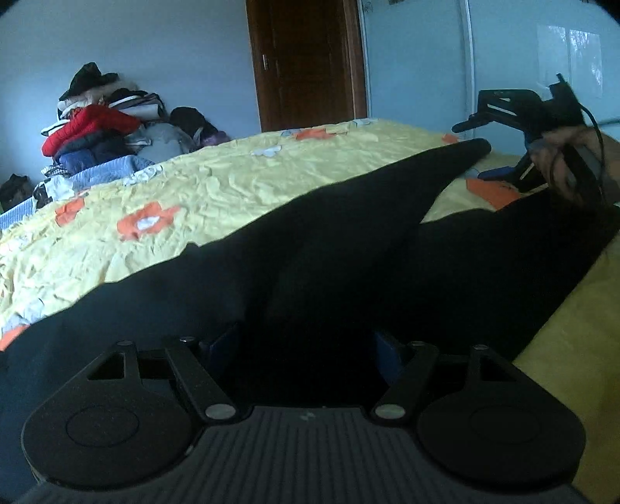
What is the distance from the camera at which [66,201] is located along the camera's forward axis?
504 mm

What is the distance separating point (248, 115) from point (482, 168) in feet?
7.394

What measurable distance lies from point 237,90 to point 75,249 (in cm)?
225.5

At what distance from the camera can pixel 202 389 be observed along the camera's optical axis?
68mm

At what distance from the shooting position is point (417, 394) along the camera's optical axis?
2.57 inches

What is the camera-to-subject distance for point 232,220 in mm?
302

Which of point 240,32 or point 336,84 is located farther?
point 336,84

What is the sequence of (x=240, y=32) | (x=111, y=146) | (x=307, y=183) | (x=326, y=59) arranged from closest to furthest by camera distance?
(x=307, y=183)
(x=111, y=146)
(x=240, y=32)
(x=326, y=59)

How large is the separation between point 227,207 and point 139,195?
215 mm

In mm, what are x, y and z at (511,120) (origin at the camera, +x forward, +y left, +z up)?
(240, -233, 160)

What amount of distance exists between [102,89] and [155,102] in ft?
1.446

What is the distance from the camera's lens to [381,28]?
101.2 centimetres

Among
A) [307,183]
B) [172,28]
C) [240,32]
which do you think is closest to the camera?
[307,183]

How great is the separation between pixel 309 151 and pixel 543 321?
44.1 centimetres

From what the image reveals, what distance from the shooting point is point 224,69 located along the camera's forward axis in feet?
6.299

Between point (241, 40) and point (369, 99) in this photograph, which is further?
point (241, 40)

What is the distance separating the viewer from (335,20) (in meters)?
1.804

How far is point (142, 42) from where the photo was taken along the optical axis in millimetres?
1513

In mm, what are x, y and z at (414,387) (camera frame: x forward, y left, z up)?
(69, -29, -34)

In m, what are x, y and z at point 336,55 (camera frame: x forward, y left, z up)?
(2.045, -0.256, 1.779)

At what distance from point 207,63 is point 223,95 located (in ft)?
1.058

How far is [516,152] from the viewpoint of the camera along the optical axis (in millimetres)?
672

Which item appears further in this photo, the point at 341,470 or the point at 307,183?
the point at 307,183
